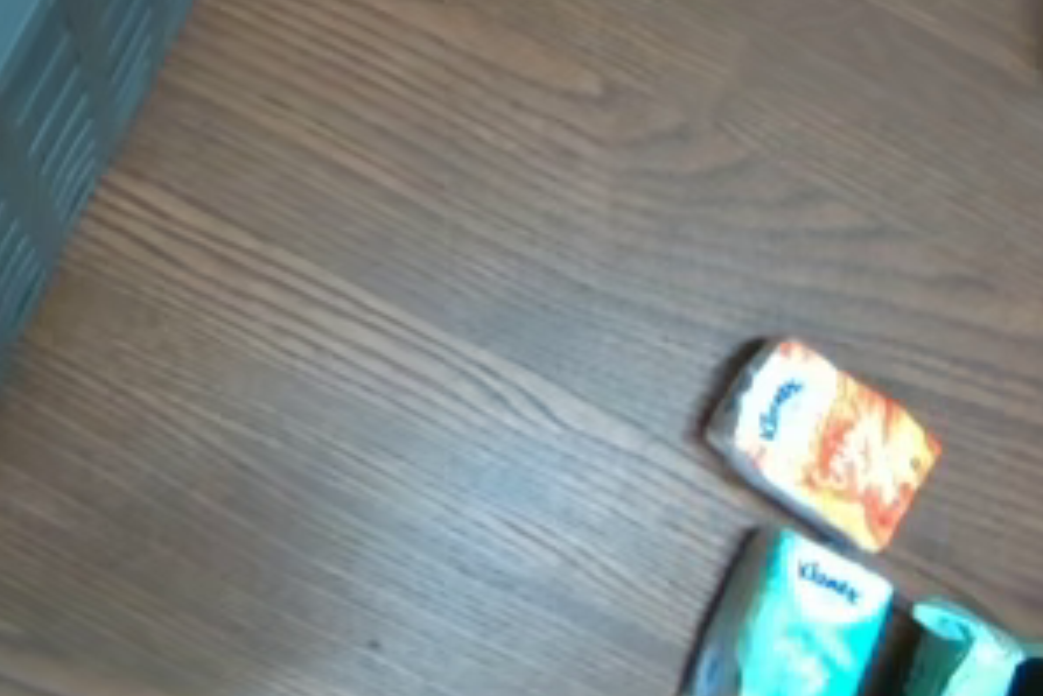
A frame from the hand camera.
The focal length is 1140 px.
Quick check: is the snack bag seen at [831, 445] less than 2 centimeters wide? True or false?

False.

Keeping the camera still, which direction would the snack bag seen at [831, 445] have to move to be centred left-to-right in the image? Answer left or right.

Left.

